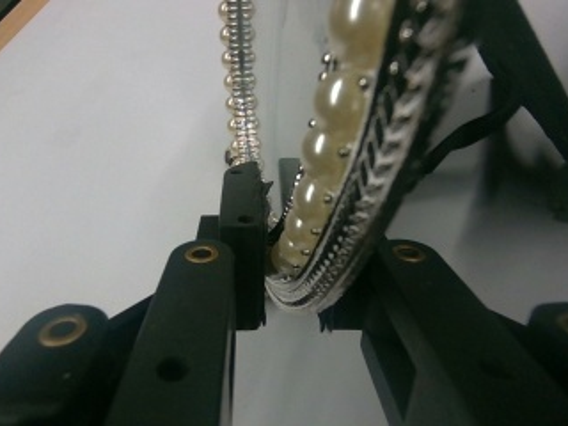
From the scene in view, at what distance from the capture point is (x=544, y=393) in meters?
0.050

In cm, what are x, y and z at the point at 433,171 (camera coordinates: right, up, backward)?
(5.5, 1.5, -14.7)

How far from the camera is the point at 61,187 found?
0.626 feet

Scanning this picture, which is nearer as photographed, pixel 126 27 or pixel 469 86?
pixel 469 86

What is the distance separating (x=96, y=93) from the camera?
224 millimetres

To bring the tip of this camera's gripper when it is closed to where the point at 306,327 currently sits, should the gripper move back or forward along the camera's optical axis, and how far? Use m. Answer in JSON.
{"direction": "forward", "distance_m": 0.021}

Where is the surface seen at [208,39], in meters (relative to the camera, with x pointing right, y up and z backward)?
(-0.044, 0.101, -0.222)

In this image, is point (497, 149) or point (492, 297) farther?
point (497, 149)

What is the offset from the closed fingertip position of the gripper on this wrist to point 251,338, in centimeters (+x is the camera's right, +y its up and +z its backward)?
(-0.9, -4.7, -2.3)

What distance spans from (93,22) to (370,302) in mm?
288

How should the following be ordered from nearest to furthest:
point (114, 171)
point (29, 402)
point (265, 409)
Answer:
point (29, 402) → point (265, 409) → point (114, 171)

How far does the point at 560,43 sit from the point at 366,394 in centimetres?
15.5

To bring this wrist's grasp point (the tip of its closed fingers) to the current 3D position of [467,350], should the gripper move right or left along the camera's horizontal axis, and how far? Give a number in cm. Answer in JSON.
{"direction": "right", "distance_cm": 2.9}

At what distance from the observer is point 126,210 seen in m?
0.173

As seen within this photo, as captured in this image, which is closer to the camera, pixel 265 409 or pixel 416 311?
pixel 416 311

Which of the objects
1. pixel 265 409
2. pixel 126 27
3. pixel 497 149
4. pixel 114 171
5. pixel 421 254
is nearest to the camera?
pixel 421 254

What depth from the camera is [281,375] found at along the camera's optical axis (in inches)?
4.85

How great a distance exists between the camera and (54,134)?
215 mm

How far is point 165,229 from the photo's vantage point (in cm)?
16.2

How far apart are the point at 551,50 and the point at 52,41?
0.998ft

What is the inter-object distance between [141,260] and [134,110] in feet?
0.308

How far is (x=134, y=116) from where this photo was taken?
0.672 feet

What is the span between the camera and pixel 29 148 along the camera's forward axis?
0.214 m

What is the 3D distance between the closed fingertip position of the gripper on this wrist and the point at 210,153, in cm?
8.0

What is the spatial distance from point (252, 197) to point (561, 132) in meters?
0.084

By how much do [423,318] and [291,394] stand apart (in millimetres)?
73

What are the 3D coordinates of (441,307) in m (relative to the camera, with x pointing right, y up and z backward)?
(0.026, -0.016, -0.065)
